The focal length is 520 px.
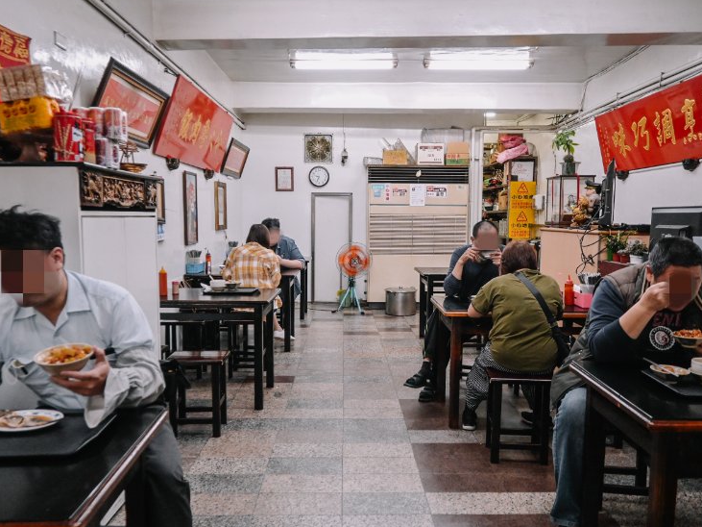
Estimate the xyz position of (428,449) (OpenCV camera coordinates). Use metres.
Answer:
(0.52, 1.24, 3.46)

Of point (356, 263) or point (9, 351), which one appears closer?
point (9, 351)

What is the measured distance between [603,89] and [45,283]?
7278 mm

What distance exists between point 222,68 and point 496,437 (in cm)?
621

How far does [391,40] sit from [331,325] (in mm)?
4096

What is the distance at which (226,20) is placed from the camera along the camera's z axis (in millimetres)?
4930

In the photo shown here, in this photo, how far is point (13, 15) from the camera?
291 centimetres

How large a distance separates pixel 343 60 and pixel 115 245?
4.91 m

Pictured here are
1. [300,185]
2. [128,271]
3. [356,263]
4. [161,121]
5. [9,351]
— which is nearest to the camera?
[9,351]

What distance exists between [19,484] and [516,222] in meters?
8.36

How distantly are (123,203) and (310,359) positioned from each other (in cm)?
336

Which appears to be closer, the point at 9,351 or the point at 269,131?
the point at 9,351

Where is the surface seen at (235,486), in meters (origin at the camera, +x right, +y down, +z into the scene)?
(-0.66, 1.27, 2.97)

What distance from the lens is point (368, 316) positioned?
835 centimetres

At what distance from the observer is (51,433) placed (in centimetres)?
151

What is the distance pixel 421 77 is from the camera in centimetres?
773

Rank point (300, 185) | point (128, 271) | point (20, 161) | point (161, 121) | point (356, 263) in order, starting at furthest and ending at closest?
1. point (300, 185)
2. point (356, 263)
3. point (161, 121)
4. point (128, 271)
5. point (20, 161)

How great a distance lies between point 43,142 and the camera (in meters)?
2.41

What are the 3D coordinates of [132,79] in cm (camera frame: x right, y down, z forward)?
(-177, -149, 424)

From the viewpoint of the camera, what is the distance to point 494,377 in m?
3.31

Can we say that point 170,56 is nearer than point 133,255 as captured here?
No

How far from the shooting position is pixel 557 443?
2.44m

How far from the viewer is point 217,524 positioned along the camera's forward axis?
8.49 feet
